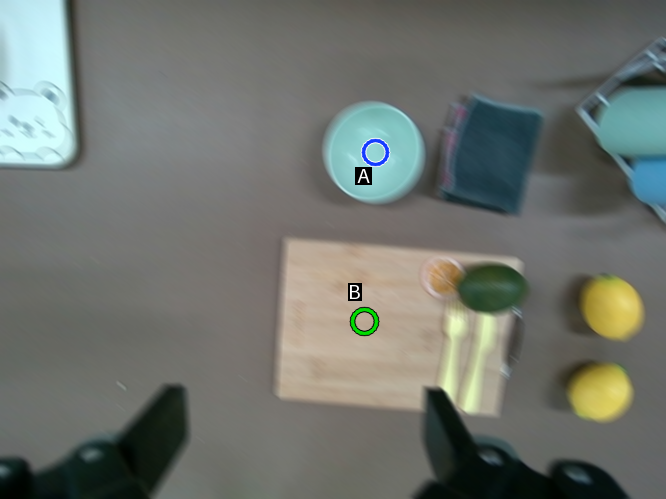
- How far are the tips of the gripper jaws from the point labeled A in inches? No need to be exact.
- Approximately 17 inches.
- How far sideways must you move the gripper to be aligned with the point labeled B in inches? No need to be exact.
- Right: 2 inches.
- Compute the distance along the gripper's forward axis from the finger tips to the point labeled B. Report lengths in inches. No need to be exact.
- Approximately 16 inches.
